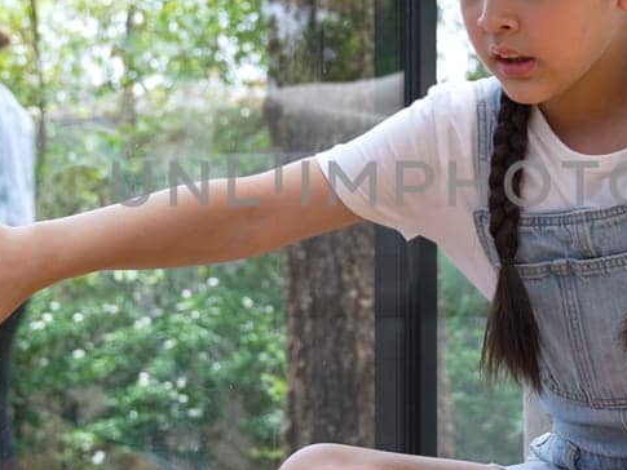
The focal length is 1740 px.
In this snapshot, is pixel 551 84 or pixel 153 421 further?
pixel 153 421

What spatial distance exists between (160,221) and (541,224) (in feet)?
1.22

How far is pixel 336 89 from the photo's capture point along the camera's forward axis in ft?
7.10

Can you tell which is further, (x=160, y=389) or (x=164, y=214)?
(x=160, y=389)

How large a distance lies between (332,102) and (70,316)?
0.43m

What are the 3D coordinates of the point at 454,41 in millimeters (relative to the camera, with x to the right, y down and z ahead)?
(189, -259, 2318)

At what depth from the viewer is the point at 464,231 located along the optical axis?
1.77 meters

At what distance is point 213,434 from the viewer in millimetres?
2063

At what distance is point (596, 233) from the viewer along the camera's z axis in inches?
66.0

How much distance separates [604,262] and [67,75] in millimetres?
711

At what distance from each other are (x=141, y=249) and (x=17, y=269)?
0.16 meters

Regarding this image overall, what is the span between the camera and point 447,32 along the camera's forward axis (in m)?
2.31

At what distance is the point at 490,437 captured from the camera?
2362 millimetres

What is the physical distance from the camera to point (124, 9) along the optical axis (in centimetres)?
202

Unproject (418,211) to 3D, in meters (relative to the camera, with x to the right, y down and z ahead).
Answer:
(0.11, -0.02, 1.76)

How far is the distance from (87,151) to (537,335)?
2.00 feet

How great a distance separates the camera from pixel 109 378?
200 cm

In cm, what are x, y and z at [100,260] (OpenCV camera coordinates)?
(-19, 2, 159)

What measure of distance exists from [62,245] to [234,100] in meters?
0.56

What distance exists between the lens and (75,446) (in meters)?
1.93
